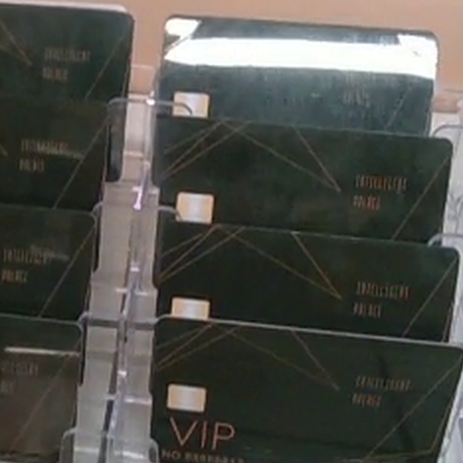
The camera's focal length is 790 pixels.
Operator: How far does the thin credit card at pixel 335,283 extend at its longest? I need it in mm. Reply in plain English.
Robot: At full length, the thin credit card at pixel 335,283 measures close to 86 mm.
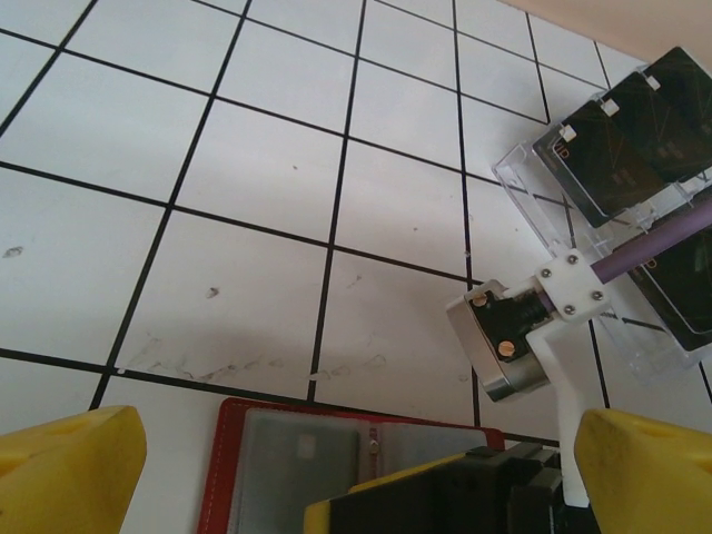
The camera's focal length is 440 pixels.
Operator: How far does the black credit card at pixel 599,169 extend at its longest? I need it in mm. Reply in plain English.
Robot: At full length, the black credit card at pixel 599,169 measures close to 82 mm.
